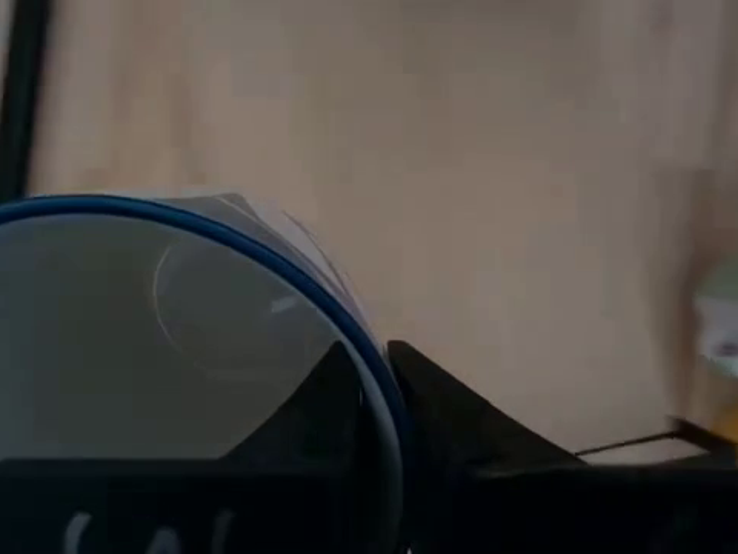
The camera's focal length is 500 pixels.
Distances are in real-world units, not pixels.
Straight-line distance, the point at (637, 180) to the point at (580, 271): 20.8 centimeters.
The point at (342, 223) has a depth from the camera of 23.1 centimeters.
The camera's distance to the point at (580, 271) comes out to 24.4 centimeters.
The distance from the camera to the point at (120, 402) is 11.9 centimeters.
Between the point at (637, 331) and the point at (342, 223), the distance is 15.0 centimeters.
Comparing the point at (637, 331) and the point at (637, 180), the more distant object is the point at (637, 180).
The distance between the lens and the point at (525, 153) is 24.2 centimeters.
